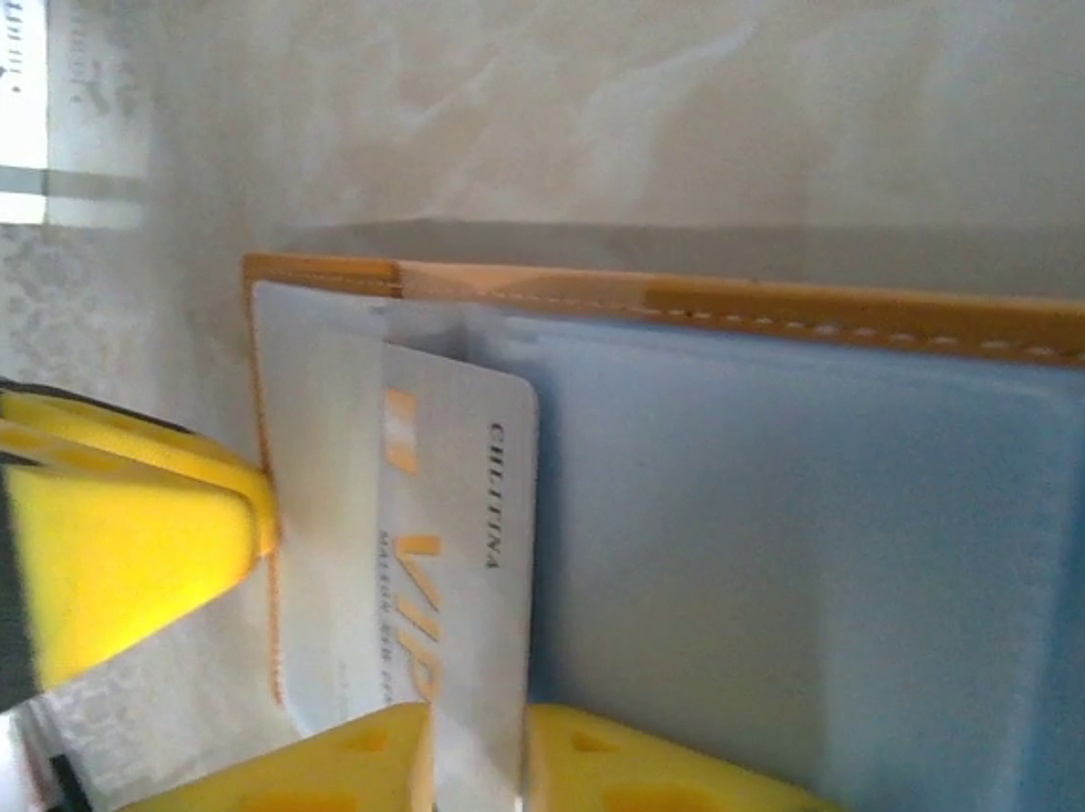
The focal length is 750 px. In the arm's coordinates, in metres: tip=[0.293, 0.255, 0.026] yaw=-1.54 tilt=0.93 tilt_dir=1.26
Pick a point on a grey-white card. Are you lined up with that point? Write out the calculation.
Grey-white card: pixel (461, 549)
Going straight down, the gripper lands at: (502, 735)
Error right in the picture ≈ -0.008 m
Error up in the picture ≈ 0.022 m
Picture right, in the arm's axes = (cos(yaw), sin(yaw)) = (cos(-1.54), sin(-1.54)) = (0.031, -1.000)
Picture up, in the arm's axes = (-sin(yaw), cos(yaw)) = (1.000, 0.031)
Move = error right × picture right + error up × picture up = -0.008 × (0.031, -1.000) + 0.022 × (1.000, 0.031) = (0.022, 0.009) m
New position = tip + move = (0.293, 0.255) + (0.022, 0.009) = (0.315, 0.264) m
Distance to move = √(0.022² + 0.009²) = 0.024 m
Lined up (within 0.02 m)? 0.024 ≥ 0.02, so no
